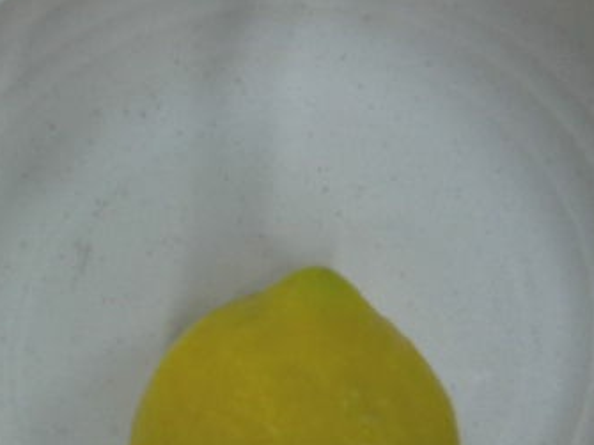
point (406, 243) depth: 178 millimeters
more distant of point (149, 36) / point (495, 291): point (495, 291)
point (61, 103) distance from viewpoint: 155 millimeters
depth to point (302, 194): 171 millimeters
point (428, 296) distance from lens: 182 millimeters
depth of point (39, 192): 160 millimeters
